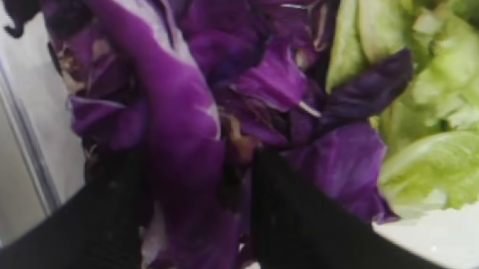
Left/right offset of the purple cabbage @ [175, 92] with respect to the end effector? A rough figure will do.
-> Left by 6 millimeters.
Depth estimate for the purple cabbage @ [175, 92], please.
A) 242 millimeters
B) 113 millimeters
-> B
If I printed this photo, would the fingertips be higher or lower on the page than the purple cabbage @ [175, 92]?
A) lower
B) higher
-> A
